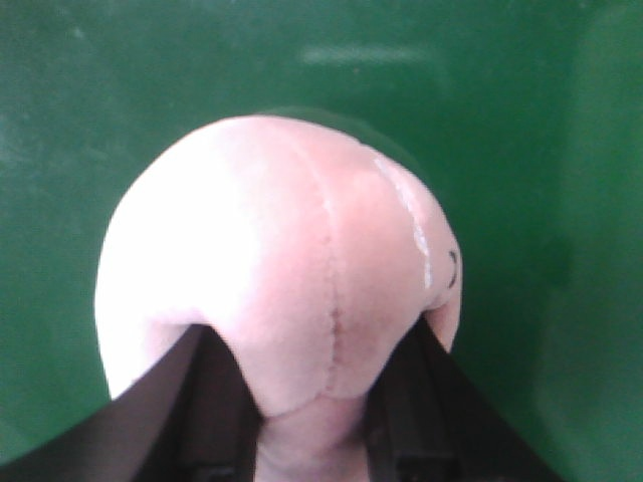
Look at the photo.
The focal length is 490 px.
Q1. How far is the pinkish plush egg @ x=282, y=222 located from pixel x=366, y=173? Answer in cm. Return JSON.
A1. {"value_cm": 1.9}

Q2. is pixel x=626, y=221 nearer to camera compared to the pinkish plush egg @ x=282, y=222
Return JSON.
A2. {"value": false}

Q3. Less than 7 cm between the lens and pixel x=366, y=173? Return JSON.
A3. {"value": false}

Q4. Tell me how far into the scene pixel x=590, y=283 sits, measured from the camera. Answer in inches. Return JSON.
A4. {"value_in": 5.8}

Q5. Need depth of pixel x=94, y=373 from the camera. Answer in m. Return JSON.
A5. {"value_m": 0.164}

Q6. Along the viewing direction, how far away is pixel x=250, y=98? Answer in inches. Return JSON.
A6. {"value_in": 5.3}

